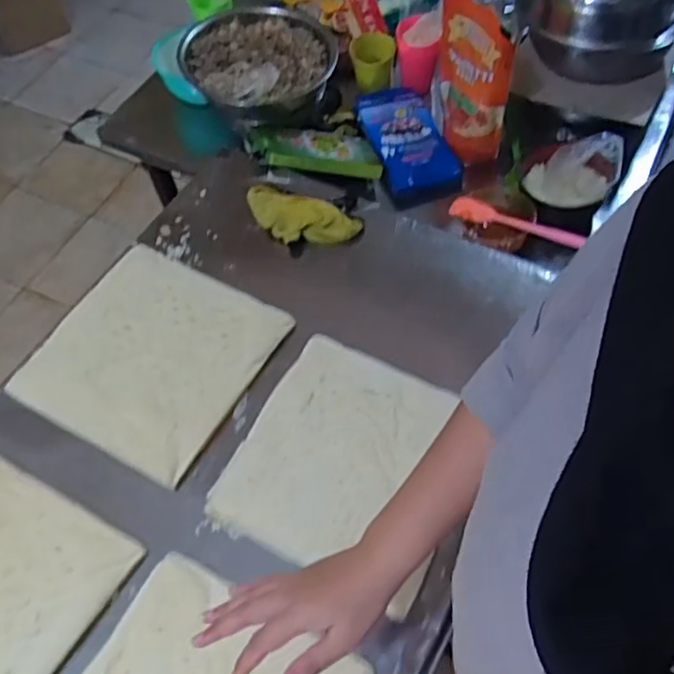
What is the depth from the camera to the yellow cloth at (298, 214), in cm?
88.6
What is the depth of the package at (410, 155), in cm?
107.0
